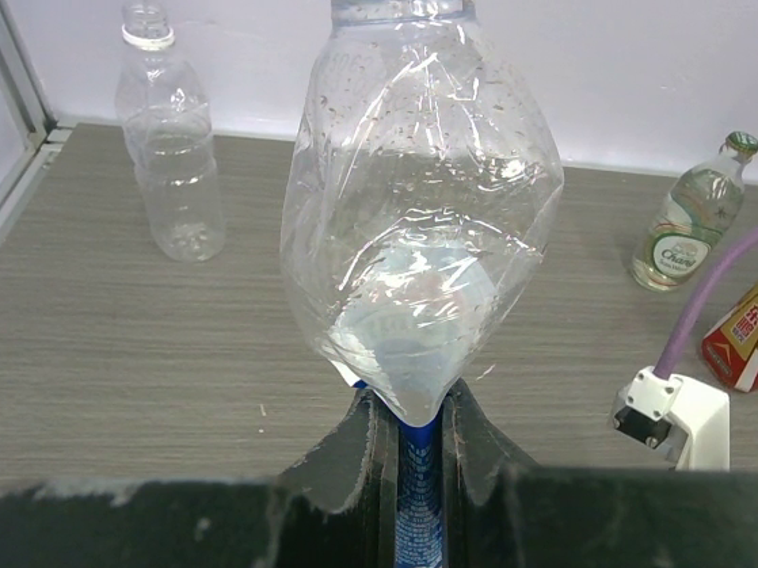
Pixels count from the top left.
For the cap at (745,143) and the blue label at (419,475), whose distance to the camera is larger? The cap.
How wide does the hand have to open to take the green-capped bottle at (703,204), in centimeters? 6.0 centimeters.
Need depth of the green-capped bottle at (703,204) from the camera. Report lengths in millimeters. 476 millimeters.
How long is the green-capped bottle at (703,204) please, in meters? 0.169 meters.
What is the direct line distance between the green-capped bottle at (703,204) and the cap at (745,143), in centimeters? 5.8 centimeters.
